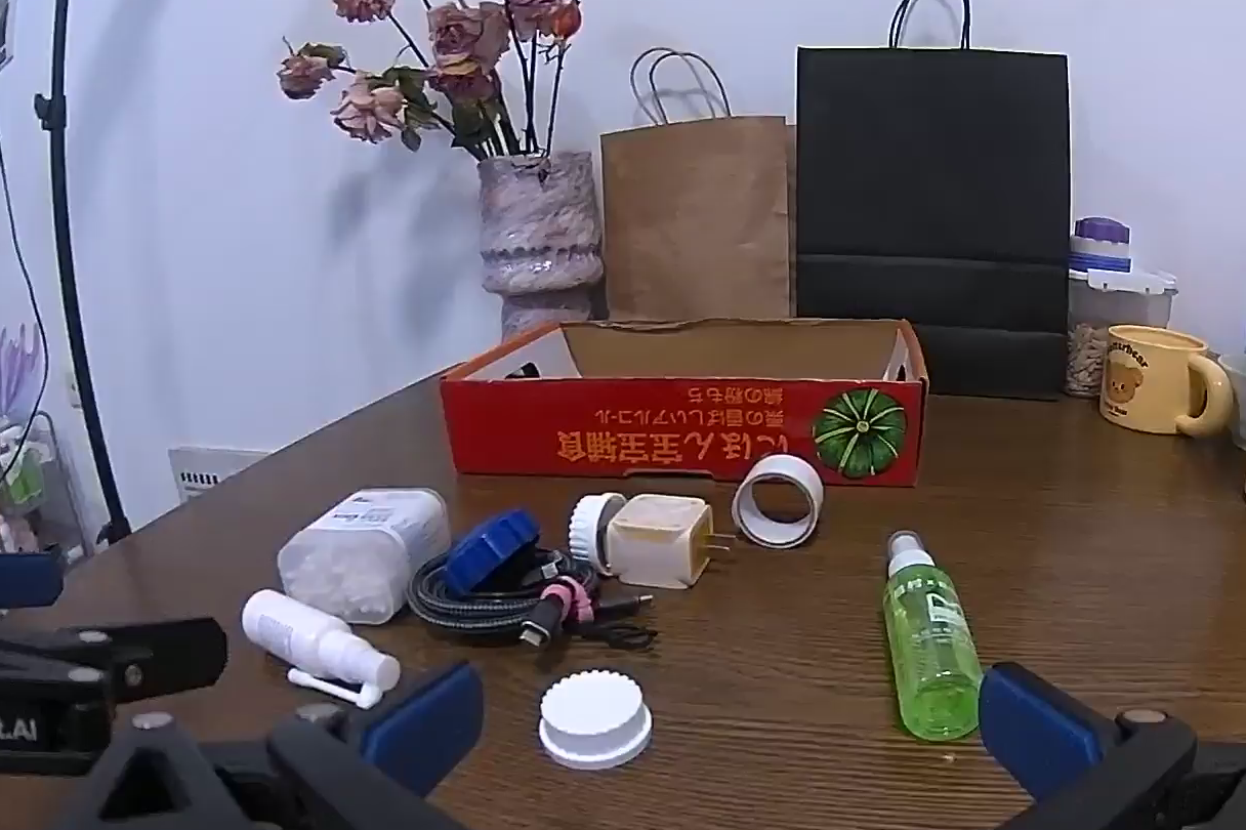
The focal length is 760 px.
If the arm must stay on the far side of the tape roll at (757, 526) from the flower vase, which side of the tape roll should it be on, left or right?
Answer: right
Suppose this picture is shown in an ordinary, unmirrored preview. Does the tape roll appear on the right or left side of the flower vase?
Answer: right
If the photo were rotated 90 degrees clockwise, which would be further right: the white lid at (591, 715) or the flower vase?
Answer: the flower vase
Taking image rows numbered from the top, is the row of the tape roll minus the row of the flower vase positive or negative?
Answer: positive
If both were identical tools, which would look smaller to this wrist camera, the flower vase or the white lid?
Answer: the flower vase
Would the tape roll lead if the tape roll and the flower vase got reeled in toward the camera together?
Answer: yes
